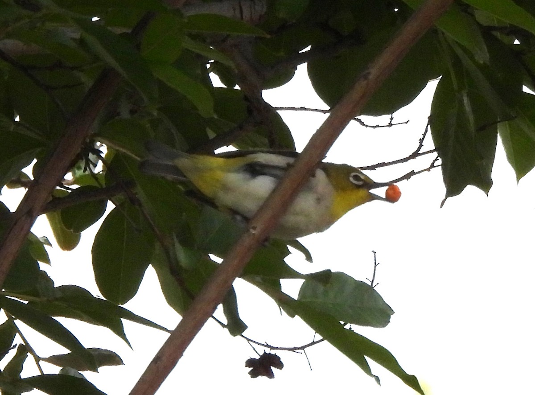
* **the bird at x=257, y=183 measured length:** 11.0 cm
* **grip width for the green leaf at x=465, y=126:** 3.1 cm
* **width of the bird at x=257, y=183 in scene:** 3.7 cm
